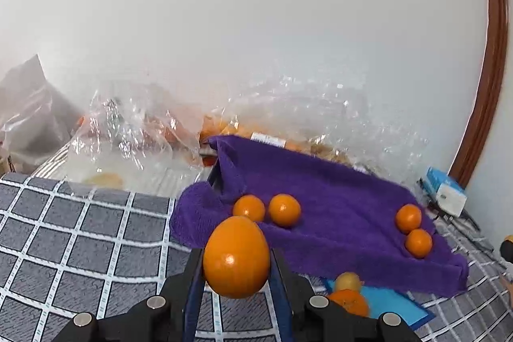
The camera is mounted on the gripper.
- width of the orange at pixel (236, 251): 30 mm.
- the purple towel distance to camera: 279 mm.
